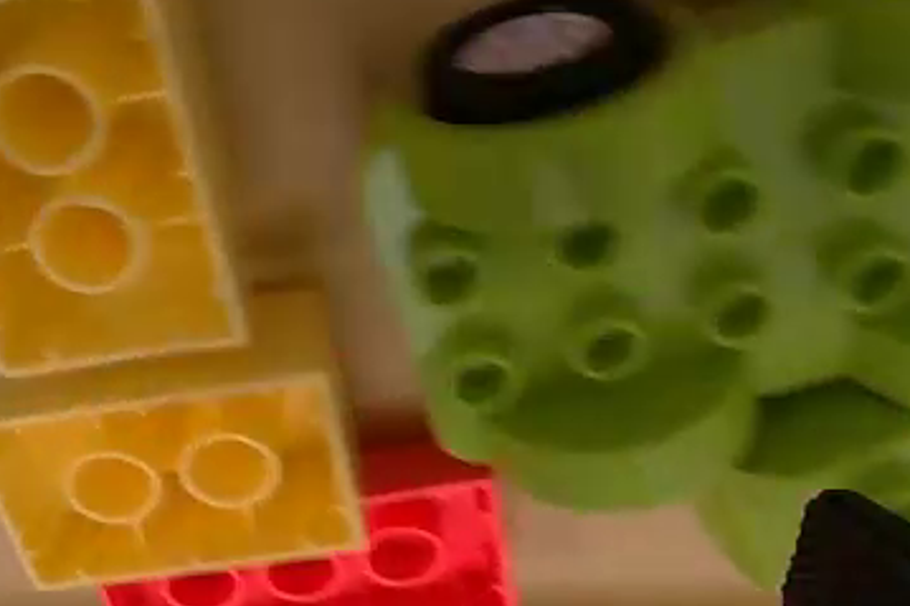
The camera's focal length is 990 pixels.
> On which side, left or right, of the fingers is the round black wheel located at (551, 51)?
right
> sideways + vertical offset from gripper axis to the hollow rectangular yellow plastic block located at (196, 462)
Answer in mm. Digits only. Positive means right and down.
-16, 22
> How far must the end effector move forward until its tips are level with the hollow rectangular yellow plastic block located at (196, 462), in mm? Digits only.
38
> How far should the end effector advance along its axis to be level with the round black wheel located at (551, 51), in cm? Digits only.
3.9
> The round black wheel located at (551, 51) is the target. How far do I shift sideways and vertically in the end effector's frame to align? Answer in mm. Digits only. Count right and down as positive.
27, -37
